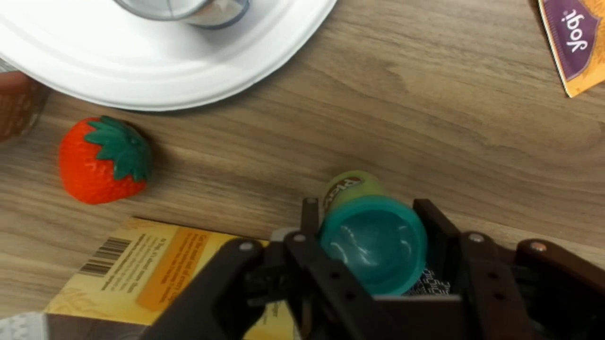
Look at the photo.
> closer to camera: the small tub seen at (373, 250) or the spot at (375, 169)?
The small tub seen at (373, 250)
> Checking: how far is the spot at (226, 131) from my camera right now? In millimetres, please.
Approx. 203 mm
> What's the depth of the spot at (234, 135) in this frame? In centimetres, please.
Approx. 20.4 cm
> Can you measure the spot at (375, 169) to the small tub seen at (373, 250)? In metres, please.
Approx. 0.071 m
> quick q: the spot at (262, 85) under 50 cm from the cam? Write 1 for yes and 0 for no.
1
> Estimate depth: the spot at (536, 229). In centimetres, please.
Approx. 22.7 cm
